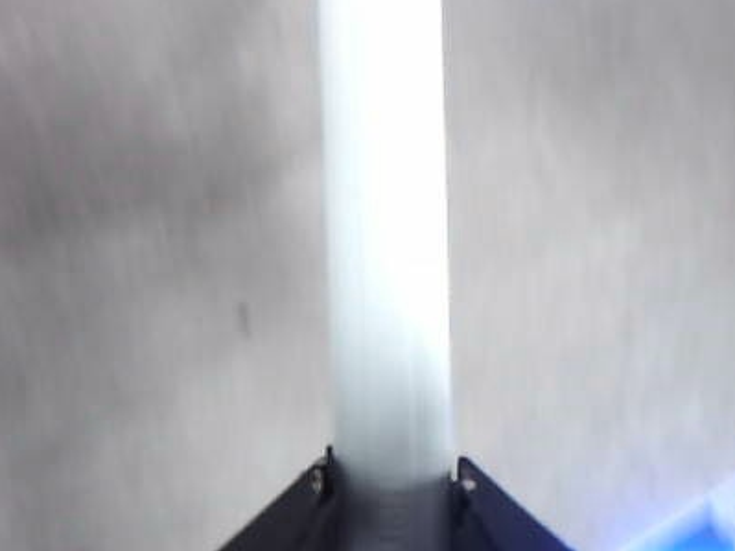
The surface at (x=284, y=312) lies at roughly 315 mm from the camera.
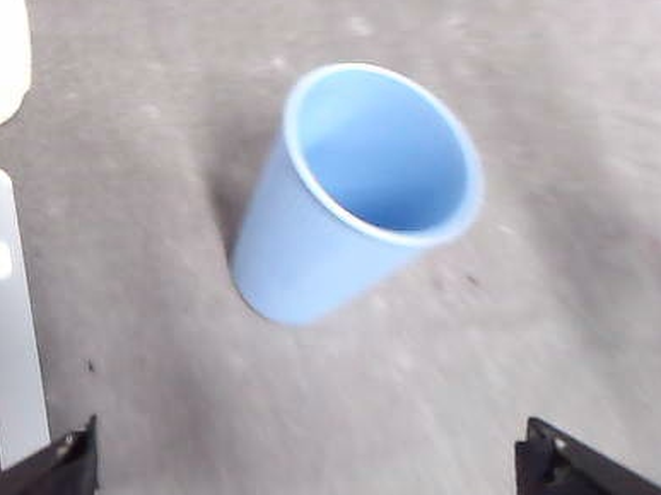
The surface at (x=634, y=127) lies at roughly 542 mm from the camera.
